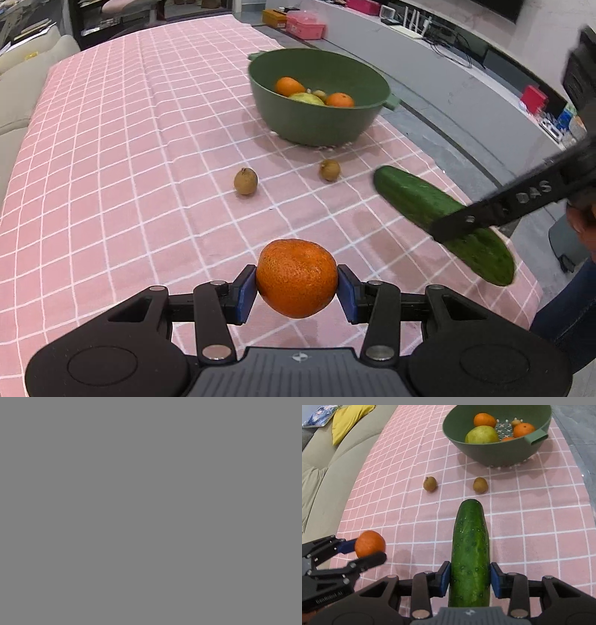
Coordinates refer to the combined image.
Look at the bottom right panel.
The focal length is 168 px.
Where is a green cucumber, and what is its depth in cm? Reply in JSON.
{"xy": [470, 550], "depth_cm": 13.2}
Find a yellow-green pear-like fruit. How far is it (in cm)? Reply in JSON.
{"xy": [481, 434], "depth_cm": 25.3}
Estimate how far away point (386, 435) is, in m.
0.534
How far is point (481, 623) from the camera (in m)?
0.051
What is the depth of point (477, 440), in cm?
25.5
